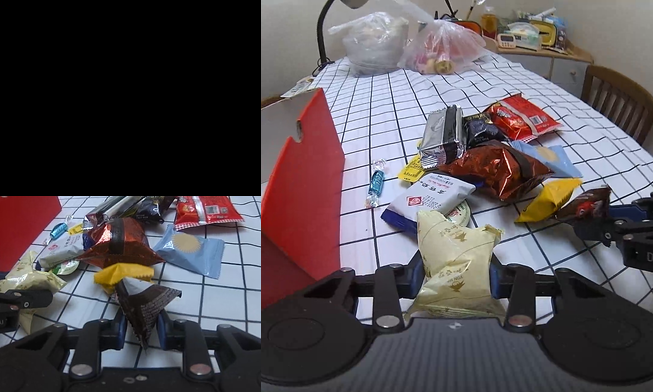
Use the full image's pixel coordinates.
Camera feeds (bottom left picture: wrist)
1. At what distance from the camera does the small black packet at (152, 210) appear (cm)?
Estimated at 27.7 cm.
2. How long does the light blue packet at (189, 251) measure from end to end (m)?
Roughly 0.078 m at its longest.
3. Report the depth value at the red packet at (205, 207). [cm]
About 27.2 cm.
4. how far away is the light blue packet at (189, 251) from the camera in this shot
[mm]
Depth: 225 mm.
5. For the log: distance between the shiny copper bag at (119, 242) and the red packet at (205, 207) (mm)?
approx 147 mm
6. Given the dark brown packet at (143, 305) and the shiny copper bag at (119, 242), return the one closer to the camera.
The dark brown packet is nearer the lens.
